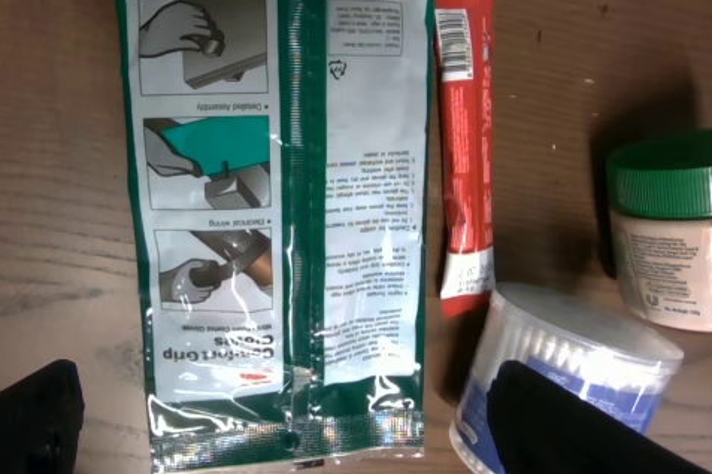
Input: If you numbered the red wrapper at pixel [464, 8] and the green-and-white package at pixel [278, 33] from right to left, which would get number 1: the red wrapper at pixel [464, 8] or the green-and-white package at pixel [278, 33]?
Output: the red wrapper
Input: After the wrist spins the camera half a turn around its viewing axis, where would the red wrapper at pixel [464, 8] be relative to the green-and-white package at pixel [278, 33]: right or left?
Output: left
